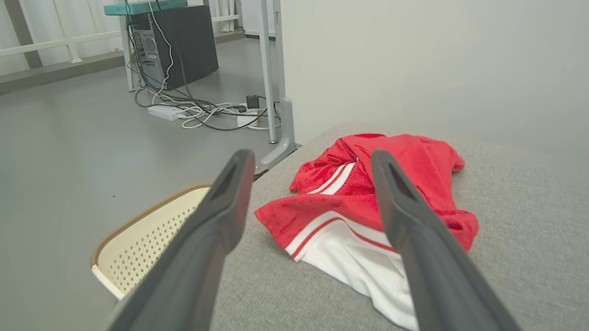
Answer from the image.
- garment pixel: (353, 216)
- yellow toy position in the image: Yellow toy not visible.
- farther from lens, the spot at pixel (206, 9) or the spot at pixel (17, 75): spot at pixel (17, 75)
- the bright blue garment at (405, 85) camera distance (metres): Not in the image.
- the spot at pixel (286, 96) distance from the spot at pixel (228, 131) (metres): 0.50
